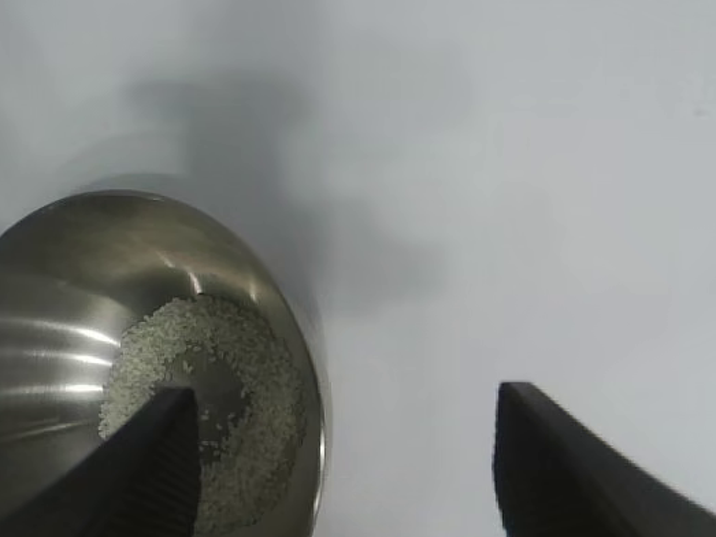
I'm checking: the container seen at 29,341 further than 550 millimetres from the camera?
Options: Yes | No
No
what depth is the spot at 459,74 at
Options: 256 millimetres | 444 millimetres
256 millimetres
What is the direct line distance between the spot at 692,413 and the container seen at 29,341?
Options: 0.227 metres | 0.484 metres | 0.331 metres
0.227 metres
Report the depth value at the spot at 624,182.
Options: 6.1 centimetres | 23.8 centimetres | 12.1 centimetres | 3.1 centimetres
23.8 centimetres
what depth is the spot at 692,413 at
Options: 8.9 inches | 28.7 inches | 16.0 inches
8.9 inches
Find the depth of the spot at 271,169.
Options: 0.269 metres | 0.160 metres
0.269 metres
